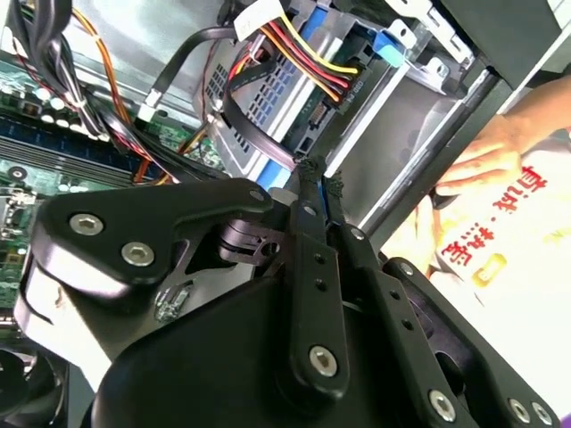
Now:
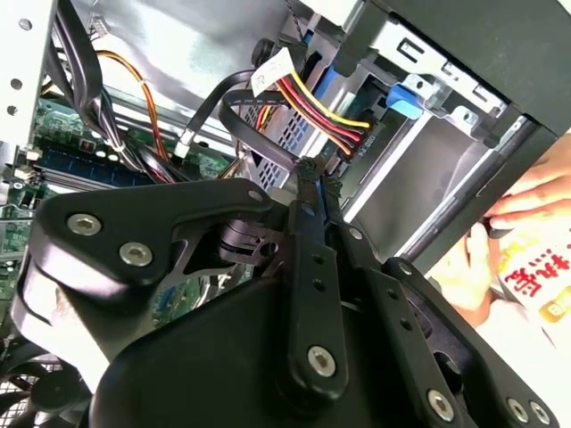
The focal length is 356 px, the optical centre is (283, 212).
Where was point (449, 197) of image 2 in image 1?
[420, 150]
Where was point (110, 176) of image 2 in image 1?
[59, 144]
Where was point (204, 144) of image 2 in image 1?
[163, 113]
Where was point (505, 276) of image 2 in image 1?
[442, 250]
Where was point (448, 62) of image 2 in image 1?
[433, 7]
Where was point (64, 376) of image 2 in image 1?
[7, 377]
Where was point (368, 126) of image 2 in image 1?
[356, 71]
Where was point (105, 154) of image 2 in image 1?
[53, 119]
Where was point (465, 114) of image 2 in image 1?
[438, 66]
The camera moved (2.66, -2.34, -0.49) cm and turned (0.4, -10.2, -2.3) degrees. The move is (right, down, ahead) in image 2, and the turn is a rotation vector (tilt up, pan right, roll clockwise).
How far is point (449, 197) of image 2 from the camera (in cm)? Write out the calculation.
Same point in image 1: (420, 150)
Lens distortion: small
Without the rotation = (420, 150) rotated by (-0.4, 10.2, 2.3) degrees = (501, 154)
Disparity in x = 501 - 449 = 52 px
Pixels from centre = 501 - 283 = 218 px
Depth = (focal length * move right - pixels from centre * move ahead) / disparity = (356 * 2.66 - 218 * (-0.49)) / 52 = (946.96 - (-106.82)) / 52 = 1053.78 / 52 = 20.3 cm
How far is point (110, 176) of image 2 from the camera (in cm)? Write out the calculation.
Same point in image 1: (59, 144)
Lens distortion: small
Without the rotation = (59, 144) rotated by (-0.4, 10.2, 2.3) degrees = (142, 145)
Disparity in x = 142 - 110 = 32 px
Pixels from centre = 142 - 283 = -141 px
Depth = (focal length * move right - pixels from centre * move ahead) / disparity = (356 * 2.66 - (-141) * (-0.49)) / 32 = (946.96 - 69.09) / 32 = 877.87 / 32 = 27.4 cm
